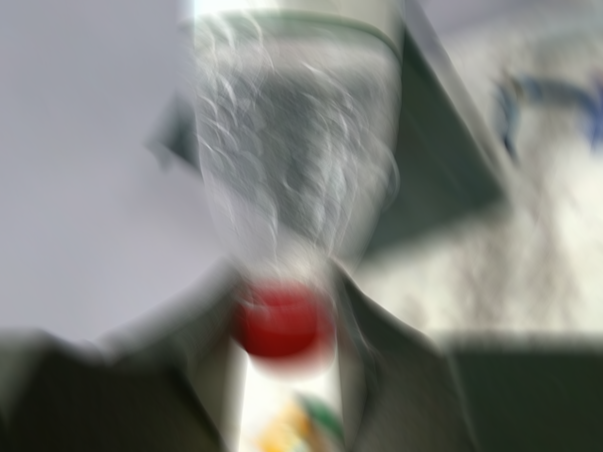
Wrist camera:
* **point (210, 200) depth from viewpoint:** 10.6 cm
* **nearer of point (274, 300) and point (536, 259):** Point (274, 300)
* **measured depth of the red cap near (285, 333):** 11.3 cm
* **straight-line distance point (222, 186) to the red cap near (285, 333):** 4.8 cm
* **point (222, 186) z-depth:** 10.2 cm
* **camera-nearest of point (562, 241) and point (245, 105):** Point (245, 105)
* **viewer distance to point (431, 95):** 34.5 cm
